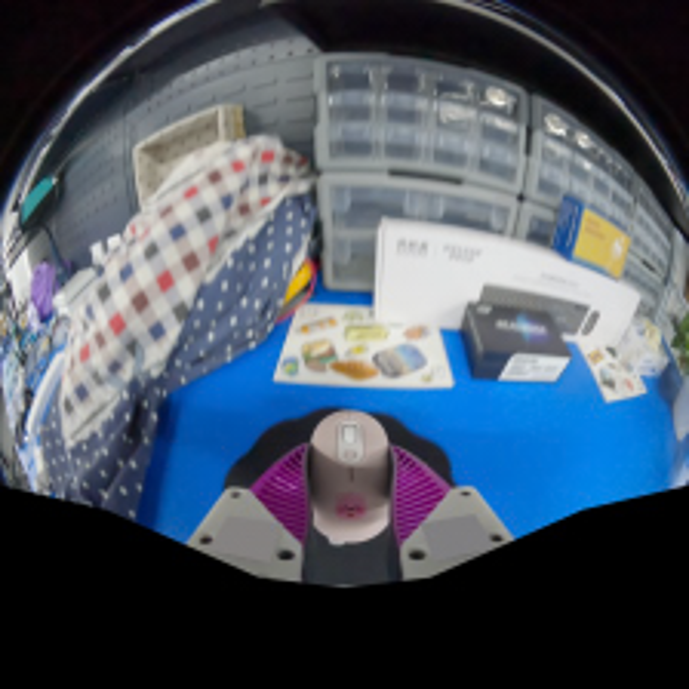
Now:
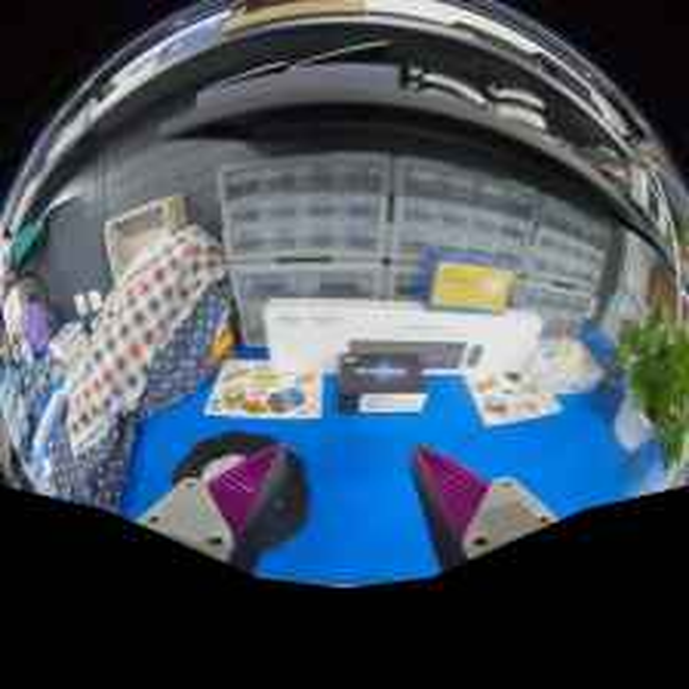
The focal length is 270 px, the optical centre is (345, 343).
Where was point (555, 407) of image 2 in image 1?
[642, 388]
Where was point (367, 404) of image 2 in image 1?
[511, 368]
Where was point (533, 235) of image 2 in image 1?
[634, 209]
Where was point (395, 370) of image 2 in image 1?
[536, 328]
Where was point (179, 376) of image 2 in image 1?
[235, 323]
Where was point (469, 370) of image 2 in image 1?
[582, 338]
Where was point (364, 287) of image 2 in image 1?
[496, 223]
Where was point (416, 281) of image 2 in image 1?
[548, 227]
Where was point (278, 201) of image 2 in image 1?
[399, 101]
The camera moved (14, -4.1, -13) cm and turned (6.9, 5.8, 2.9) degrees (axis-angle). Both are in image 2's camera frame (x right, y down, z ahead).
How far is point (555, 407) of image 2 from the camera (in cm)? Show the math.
In image 1: (642, 388)
Lens distortion: too large to triangulate
Depth ≈ 42.3 cm
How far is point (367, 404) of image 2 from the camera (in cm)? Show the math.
In image 1: (511, 368)
Lens distortion: too large to triangulate
Depth ≈ 42.8 cm
